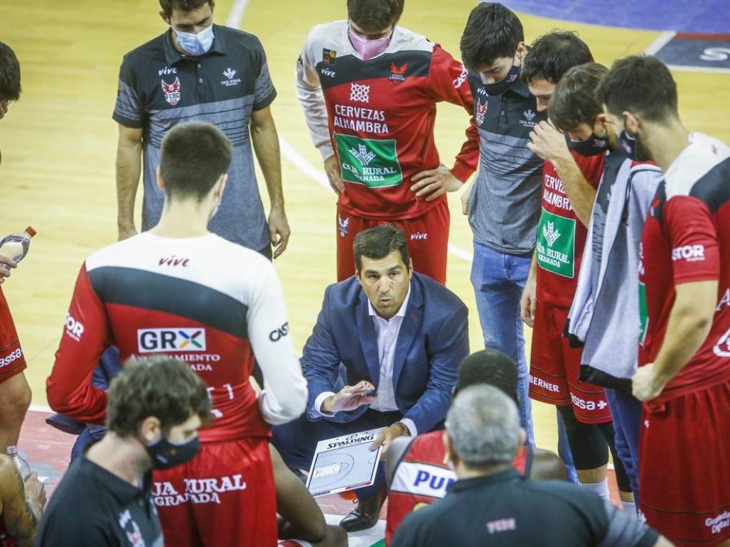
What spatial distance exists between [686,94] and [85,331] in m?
15.7

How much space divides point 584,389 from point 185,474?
9.31ft

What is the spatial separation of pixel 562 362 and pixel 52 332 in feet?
18.1

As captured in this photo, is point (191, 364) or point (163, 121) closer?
point (191, 364)

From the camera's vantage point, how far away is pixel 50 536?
7.31m

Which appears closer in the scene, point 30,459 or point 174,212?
point 174,212

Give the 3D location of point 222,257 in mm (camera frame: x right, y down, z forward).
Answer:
(-476, -53, 8236)

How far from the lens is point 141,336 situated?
8.44 meters

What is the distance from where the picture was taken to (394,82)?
12.6 metres

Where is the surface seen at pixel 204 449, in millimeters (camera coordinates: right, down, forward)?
(-565, 619, 8689)

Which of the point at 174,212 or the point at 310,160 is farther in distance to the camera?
the point at 310,160

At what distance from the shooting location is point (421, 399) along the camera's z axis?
11562 millimetres

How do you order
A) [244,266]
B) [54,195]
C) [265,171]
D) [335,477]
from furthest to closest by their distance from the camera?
1. [54,195]
2. [265,171]
3. [335,477]
4. [244,266]

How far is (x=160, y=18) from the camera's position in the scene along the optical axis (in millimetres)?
27506

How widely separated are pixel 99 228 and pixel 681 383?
10403 mm

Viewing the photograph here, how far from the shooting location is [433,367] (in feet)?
38.8

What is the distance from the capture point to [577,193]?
10.3 meters

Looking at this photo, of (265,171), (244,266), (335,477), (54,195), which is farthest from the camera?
(54,195)

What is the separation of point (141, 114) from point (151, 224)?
57 cm

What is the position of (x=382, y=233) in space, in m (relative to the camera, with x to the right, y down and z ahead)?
(0.08, -0.19, 11.74)

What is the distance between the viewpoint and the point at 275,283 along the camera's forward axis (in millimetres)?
8376

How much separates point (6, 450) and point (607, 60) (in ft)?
44.9

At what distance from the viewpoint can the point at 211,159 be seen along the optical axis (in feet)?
27.5
